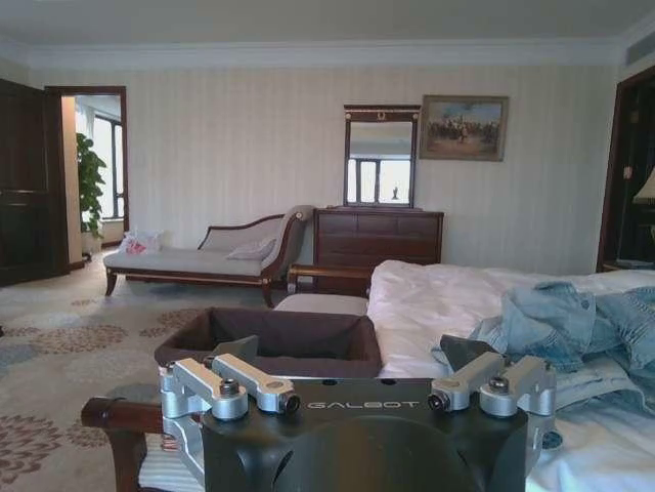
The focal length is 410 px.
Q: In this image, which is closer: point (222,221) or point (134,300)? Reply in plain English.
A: Point (134,300), by the look of it.
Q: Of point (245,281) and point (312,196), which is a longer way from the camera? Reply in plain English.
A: It's point (312,196).
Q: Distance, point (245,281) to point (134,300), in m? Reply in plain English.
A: That's roughly 0.99 m.
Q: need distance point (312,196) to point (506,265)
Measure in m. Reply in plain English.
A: Roughly 2.05 m in a straight line.
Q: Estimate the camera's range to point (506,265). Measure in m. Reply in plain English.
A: I'd say 3.98 m.
